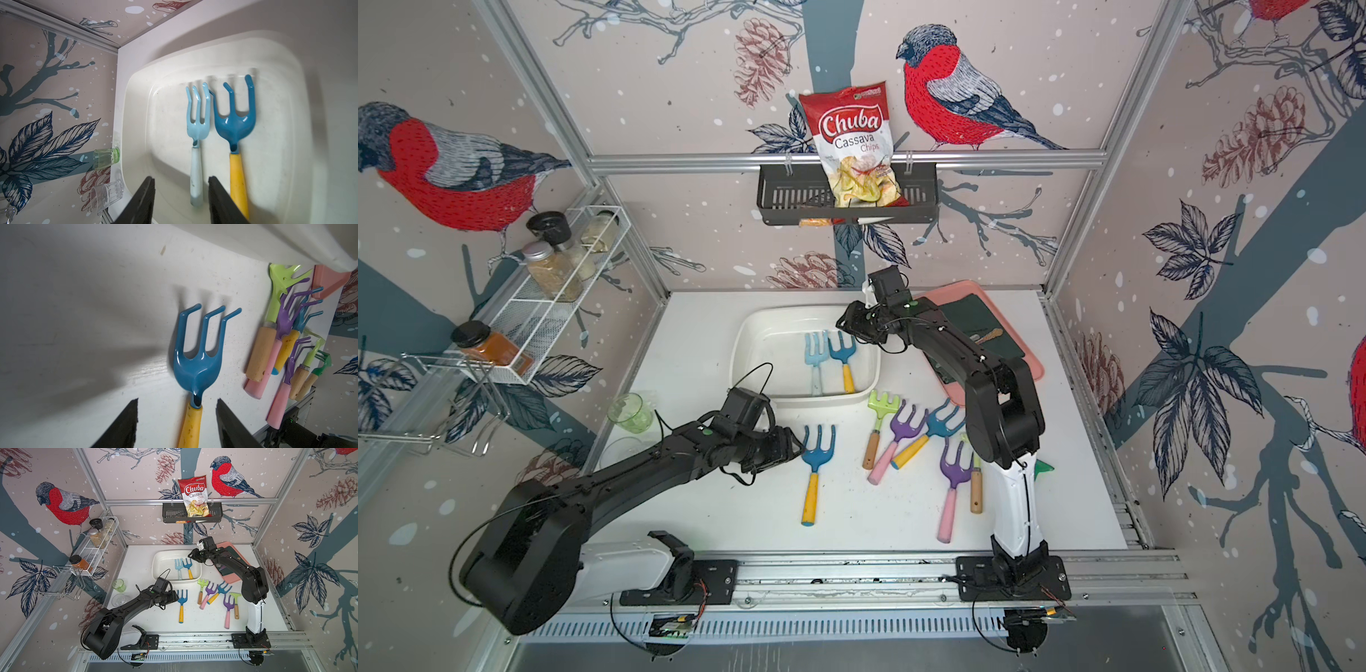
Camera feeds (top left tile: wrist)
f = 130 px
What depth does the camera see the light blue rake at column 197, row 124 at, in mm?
257 millimetres, roughly.

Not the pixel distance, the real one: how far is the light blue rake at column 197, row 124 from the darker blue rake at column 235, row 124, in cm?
They're about 7.4 centimetres apart.

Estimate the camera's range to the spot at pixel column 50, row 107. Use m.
It's about 0.474 metres away.

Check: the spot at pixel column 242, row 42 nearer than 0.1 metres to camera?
no

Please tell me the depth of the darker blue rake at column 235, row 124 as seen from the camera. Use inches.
Roughly 8.2 inches from the viewpoint.

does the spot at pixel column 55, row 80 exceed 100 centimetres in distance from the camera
no

